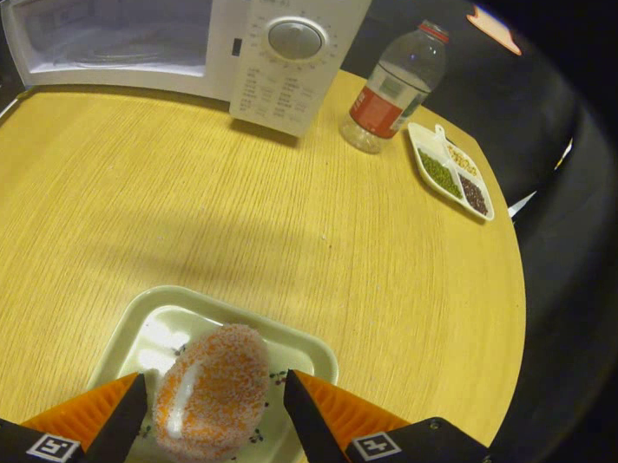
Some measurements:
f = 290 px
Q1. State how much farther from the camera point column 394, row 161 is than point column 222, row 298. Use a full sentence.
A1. The camera's distance to point column 394, row 161 is greater than its distance to point column 222, row 298 by 6.4 inches.

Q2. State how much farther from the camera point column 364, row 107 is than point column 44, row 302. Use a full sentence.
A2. The camera's distance to point column 364, row 107 is greater than its distance to point column 44, row 302 by 6.1 inches.

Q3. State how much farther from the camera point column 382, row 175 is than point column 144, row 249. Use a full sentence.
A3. The camera's distance to point column 382, row 175 is greater than its distance to point column 144, row 249 by 5.5 inches.

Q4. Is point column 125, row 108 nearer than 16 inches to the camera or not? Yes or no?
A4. yes

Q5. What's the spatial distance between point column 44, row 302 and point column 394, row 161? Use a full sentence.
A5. Point column 44, row 302 and point column 394, row 161 are 15.4 inches apart.

